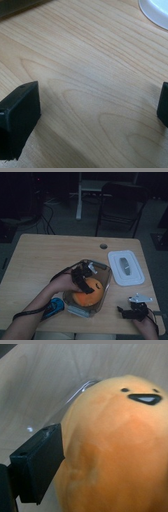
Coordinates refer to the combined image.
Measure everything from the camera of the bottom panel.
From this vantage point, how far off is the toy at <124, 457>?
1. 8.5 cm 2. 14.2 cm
1.
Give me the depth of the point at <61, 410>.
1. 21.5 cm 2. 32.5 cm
1.
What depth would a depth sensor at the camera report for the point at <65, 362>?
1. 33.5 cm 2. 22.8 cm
2.
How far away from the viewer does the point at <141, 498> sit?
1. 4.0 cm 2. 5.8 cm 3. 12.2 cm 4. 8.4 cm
4.
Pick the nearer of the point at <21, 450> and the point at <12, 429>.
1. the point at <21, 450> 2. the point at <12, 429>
1.
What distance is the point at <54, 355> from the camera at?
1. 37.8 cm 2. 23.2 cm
2.
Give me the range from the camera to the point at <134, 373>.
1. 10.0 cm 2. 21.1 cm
2.
